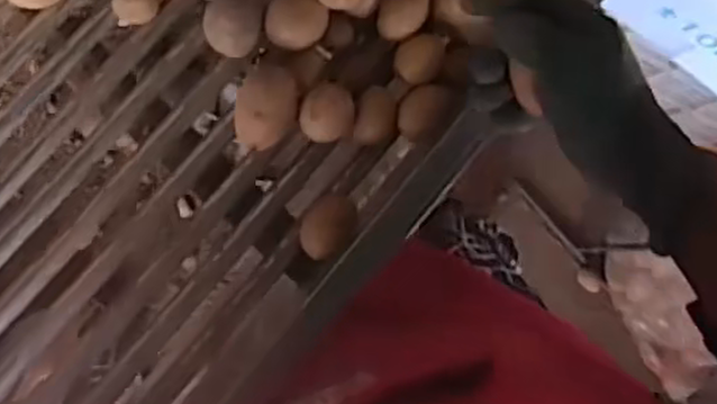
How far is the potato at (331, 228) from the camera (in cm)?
59.1
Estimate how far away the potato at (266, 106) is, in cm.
59.3
